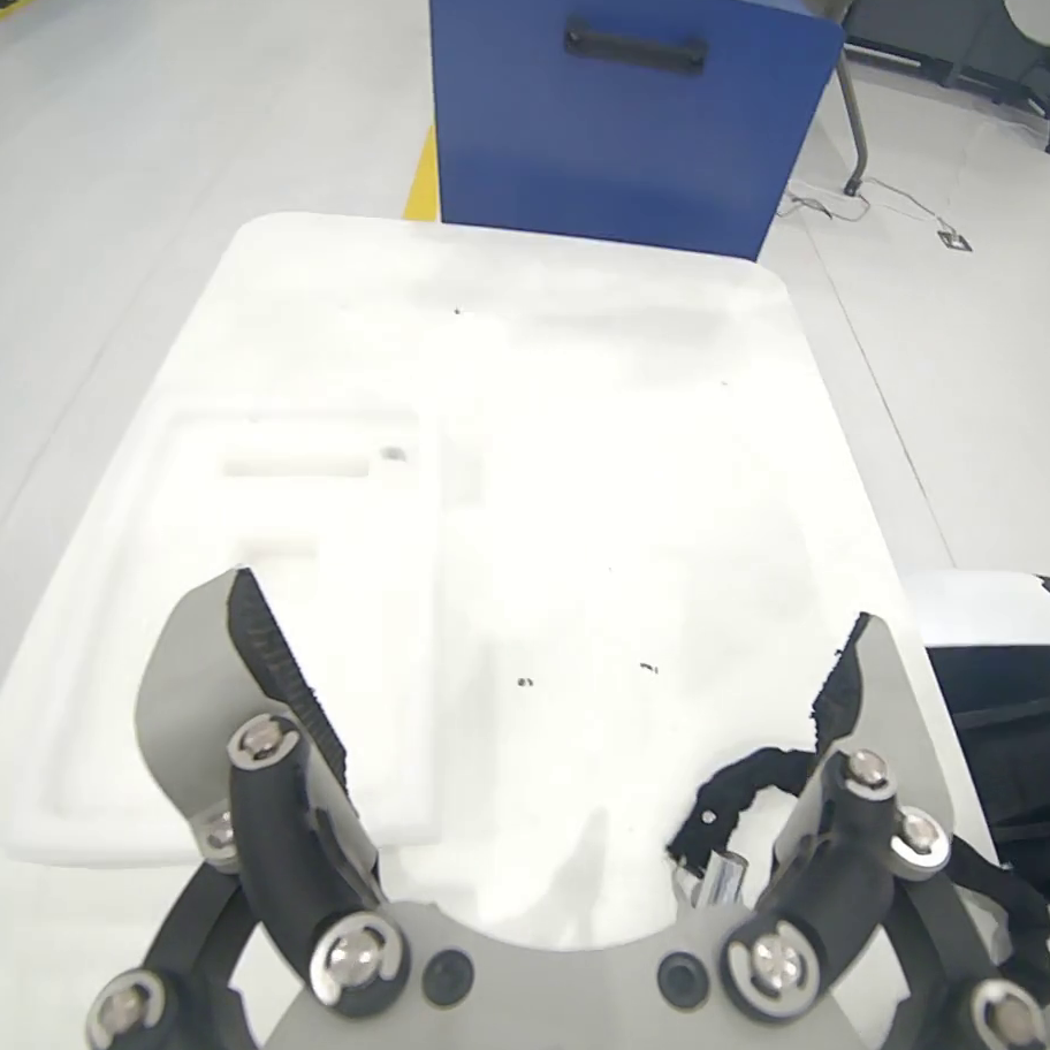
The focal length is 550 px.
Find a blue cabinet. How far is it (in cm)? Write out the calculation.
Pixel: (628, 114)
Endpoints: (435, 117), (814, 117)
Size in pixels = 814 - 435 = 379 px
Physical size ≈ 40.8 cm
Depth = focal length * physical size / size in pixels = 550 * 40.8 / 379 = 59.2 cm
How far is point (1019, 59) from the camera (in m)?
3.009
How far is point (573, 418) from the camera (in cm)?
46.8
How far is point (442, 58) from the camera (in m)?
0.524
